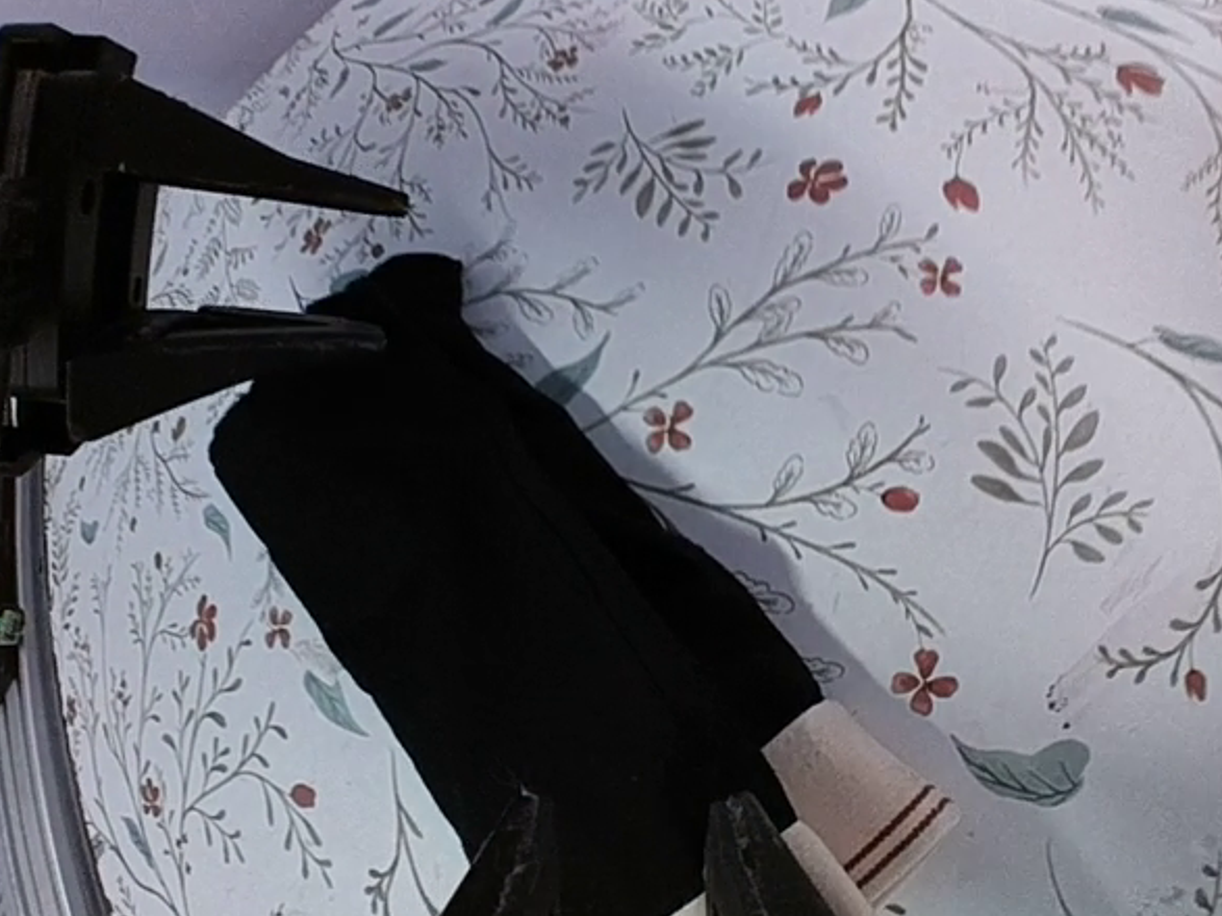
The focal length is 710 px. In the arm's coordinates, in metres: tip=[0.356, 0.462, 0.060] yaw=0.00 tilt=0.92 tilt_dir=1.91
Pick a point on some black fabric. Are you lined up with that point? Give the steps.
Black fabric: pixel (515, 656)
Spot straight below the gripper: (728, 794)
Error right in the image ≈ -0.043 m
Error up in the image ≈ 0.031 m
Image right, in the arm's axes = (cos(yaw), sin(yaw)) = (cos(0.00), sin(0.00)) = (1.000, 0.000)
Image up, in the arm's axes = (-sin(yaw), cos(yaw)) = (0.000, 1.000)
Move = error right × image right + error up × image up = -0.043 × (1.000, 0.000) + 0.031 × (0.000, 1.000) = (-0.043, 0.031) m
New position = tip + move = (0.356, 0.462) + (-0.043, 0.031) = (0.313, 0.493) m
Length of the move = √((-0.043)² + 0.031²) = 0.053 m
Lined up (within 0.02 m)? 0.053 ≥ 0.02, so no
